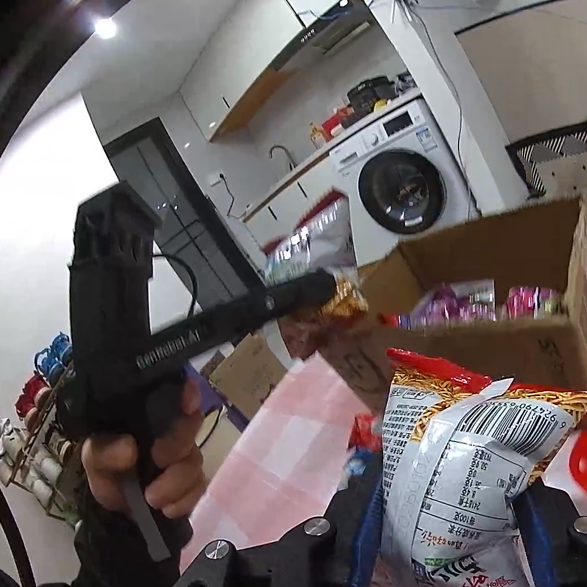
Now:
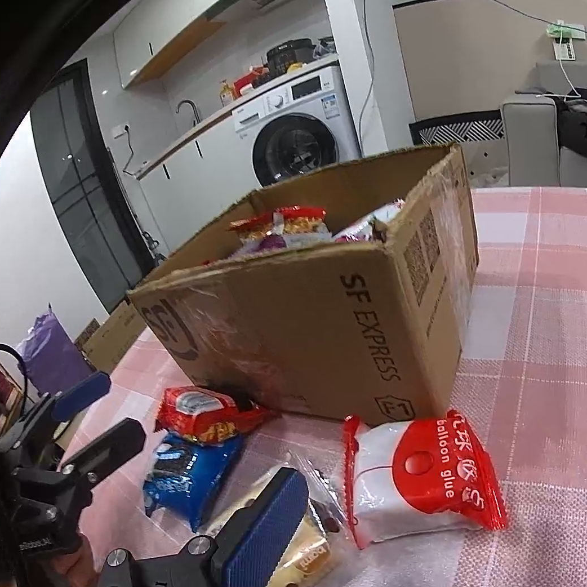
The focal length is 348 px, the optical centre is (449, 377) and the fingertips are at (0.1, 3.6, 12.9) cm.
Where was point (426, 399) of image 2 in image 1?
out of view
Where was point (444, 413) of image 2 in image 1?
out of view
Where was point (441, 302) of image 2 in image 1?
out of view
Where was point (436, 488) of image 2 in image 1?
out of view
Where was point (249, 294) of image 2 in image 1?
[452, 351]
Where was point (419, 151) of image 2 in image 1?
[551, 205]
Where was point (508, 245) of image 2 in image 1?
out of view
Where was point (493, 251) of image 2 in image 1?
out of view
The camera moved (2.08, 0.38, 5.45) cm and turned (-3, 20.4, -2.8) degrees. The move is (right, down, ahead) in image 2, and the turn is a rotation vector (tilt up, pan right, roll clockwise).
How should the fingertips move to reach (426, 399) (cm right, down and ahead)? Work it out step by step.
Match in image 1: out of view, so can't triangulate
Depth ~ 15.2 cm
Right of the camera = (x - centre x) * depth / focal length = (426 - 449) * 15.2 / 348 = -1.0 cm
Down from the camera = (y - centre y) * depth / focal length = (399 - 377) * 15.2 / 348 = 1.0 cm
Offset = (right, down, depth) - fingertips = (-1.0, 1.0, 15.2) - (0.1, 3.6, 12.9) = (-1.1, -2.6, 2.3) cm
Would the fingertips close on that exact spot? no
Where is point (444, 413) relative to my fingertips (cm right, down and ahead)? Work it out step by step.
Match in image 1: out of view, so can't triangulate
Depth ~ 16.5 cm
Right of the camera = (x - centre x) * depth / focal length = (444 - 449) * 16.5 / 348 = -0.2 cm
Down from the camera = (y - centre y) * depth / focal length = (413 - 377) * 16.5 / 348 = 1.7 cm
Offset = (right, down, depth) - fingertips = (-0.2, 1.7, 16.5) - (0.1, 3.6, 12.9) = (-0.3, -1.9, 3.6) cm
Would the fingertips close on that exact spot? no
